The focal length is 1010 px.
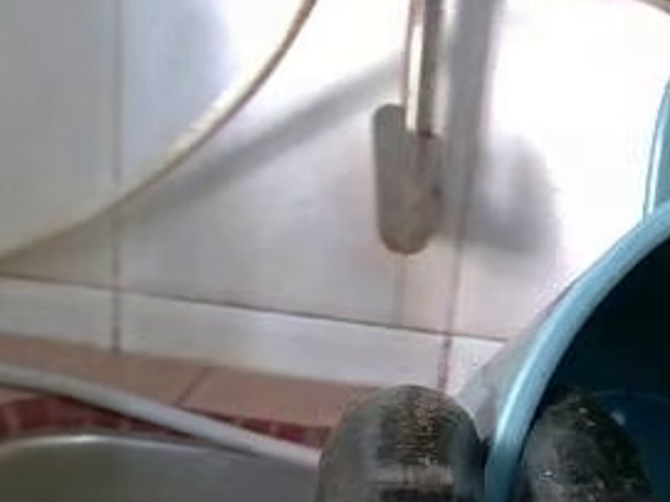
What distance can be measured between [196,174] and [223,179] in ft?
0.05

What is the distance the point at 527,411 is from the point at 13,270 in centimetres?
53.0

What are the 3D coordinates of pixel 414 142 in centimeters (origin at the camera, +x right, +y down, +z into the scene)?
(3.6, -4.8, 45.2)

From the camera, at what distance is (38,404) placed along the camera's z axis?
49.6 centimetres

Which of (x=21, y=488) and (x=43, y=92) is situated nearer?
(x=21, y=488)

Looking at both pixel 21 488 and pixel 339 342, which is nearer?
pixel 21 488

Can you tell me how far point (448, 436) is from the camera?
0.236ft

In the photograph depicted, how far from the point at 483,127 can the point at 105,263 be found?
21.9 cm

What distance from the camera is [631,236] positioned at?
0.08 metres

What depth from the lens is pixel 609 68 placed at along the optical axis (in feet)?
1.62

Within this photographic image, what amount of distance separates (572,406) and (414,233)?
381 mm

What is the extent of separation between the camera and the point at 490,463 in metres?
0.07

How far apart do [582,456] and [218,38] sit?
476 mm

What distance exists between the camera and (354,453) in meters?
0.07

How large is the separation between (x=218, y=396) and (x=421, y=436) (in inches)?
18.14

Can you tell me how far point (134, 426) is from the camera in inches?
19.56

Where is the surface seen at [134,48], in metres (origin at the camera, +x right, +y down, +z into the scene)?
(-0.101, -0.102, 0.531)

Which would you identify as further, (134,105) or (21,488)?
(134,105)

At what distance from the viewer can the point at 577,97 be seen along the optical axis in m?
0.50

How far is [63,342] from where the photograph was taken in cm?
57.1

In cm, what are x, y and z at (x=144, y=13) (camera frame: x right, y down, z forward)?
(-9.5, -11.8, 52.7)
